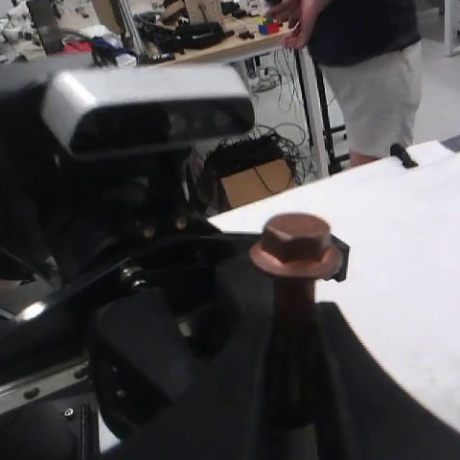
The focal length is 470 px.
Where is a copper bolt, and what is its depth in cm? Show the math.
Position in the image: (295, 251)
Edges: (278, 216), (315, 299)
Size in the image = √((315 − 278)² + (299 − 216)²) = 91 px
Physical size ≈ 2.0 cm
Depth = focal length × physical size / size in the image = 470 × 2.0 / 91 = 10.3 cm
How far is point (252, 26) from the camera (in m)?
1.816
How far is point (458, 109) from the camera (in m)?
2.601
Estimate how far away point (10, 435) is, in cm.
36.3
